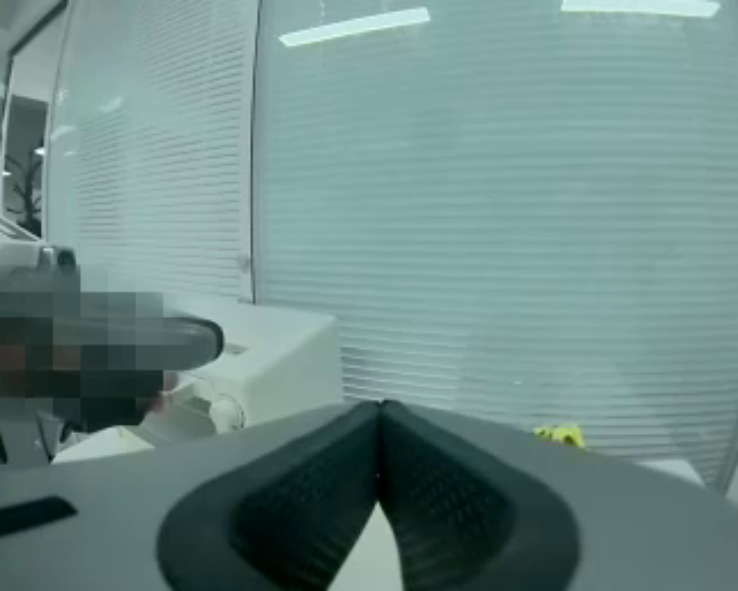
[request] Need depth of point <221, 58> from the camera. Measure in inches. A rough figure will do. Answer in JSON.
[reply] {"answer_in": 26}
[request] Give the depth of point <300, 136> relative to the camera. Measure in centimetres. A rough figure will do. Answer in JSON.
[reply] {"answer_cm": 62}
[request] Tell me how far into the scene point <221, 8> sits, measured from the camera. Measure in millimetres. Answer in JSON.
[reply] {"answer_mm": 627}
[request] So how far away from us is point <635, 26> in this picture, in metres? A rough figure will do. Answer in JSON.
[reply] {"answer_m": 0.38}
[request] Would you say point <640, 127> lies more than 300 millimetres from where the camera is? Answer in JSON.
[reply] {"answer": true}
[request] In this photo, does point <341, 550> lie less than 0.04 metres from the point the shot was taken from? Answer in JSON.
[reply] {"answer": false}
